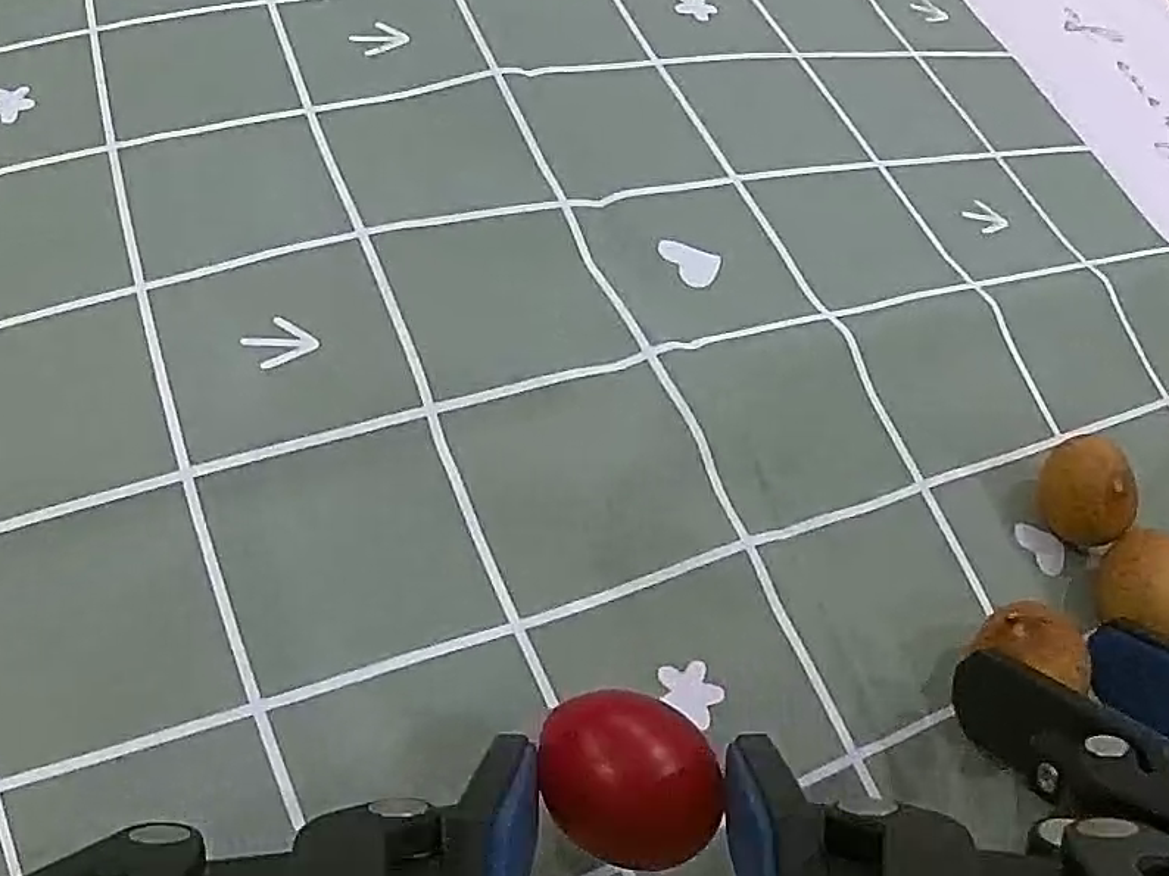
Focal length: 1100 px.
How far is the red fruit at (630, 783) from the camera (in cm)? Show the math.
Physical size: about 2.4 cm
Edges: (630, 692), (630, 867)
Apparent size = 867 - 692 = 175 px
Depth = focal length * physical size / apparent size = 1100 * 2.4 / 175 = 15.1 cm
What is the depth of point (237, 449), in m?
0.199
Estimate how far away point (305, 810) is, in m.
0.172
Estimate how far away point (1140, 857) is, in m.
0.088
